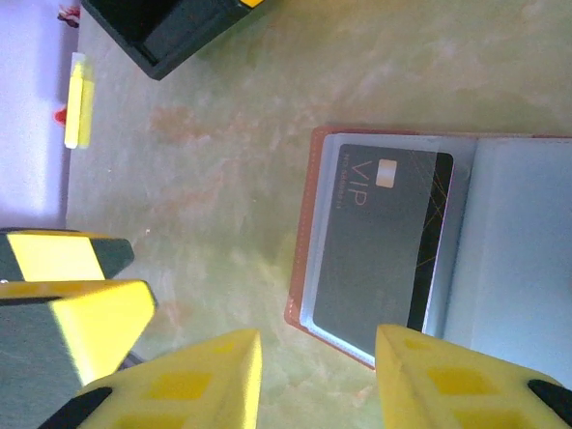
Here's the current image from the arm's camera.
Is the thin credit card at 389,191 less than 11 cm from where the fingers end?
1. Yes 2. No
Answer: 1. Yes
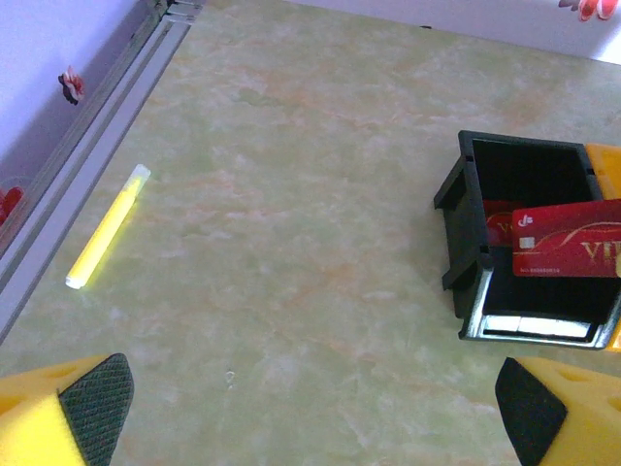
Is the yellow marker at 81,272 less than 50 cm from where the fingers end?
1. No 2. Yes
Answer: 2. Yes
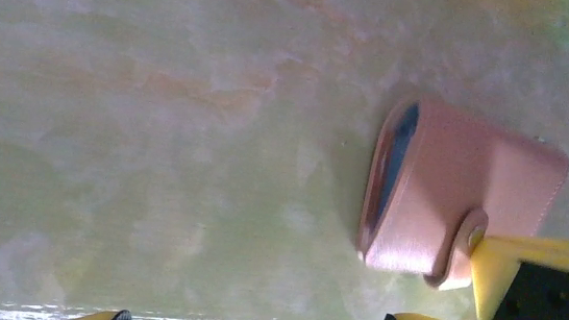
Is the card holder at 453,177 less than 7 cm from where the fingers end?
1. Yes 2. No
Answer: 2. No
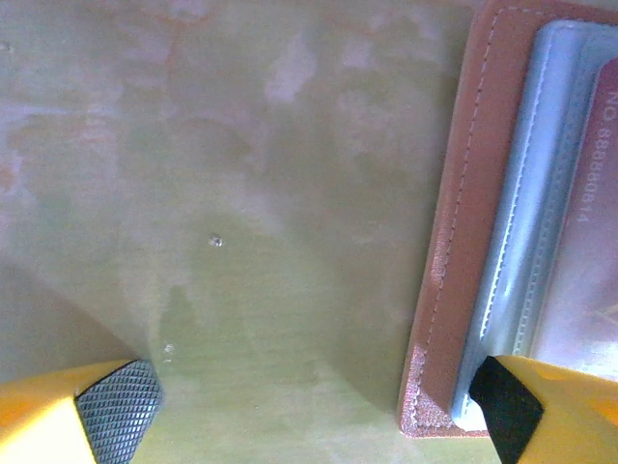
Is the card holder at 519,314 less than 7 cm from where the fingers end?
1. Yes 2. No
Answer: 1. Yes
